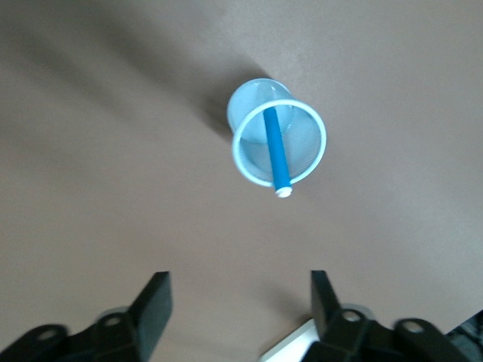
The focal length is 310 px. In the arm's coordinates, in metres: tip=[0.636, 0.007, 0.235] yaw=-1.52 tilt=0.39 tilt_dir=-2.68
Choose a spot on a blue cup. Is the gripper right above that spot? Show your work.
Blue cup: pixel (279, 144)
Where the gripper would land: (217, 130)
Gap right in the picture ≈ 0.057 m
Gap up in the picture ≈ 0.009 m (measured in the arm's xy plane; from this camera angle, the point appears below the landing spot)
Picture right, in the arm's axes = (cos(yaw), sin(yaw)) = (cos(-1.52), sin(-1.52)) = (0.051, -0.999)
Picture up, in the arm's axes = (-sin(yaw), cos(yaw)) = (0.999, 0.051)
Move = gap right · picture right + gap up · picture up = 0.057 · (0.051, -0.999) + 0.009 · (0.999, 0.051) = (0.012, -0.056) m
Goal = tip + move = (0.636, 0.007) + (0.012, -0.056) = (0.648, -0.049) m
Length of the move = √(0.012² + (-0.056)²) = 0.057 m
Lined up (within 0.02 m)? 0.057 ≥ 0.02, so no
